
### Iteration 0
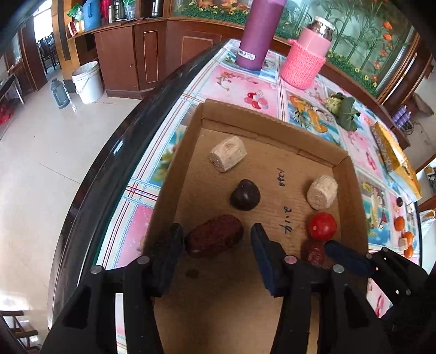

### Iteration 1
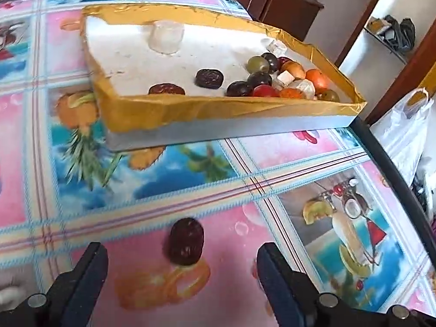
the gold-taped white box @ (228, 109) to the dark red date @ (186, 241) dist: 91 mm
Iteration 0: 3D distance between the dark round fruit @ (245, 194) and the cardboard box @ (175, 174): 59 mm
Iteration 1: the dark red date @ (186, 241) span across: 21 mm
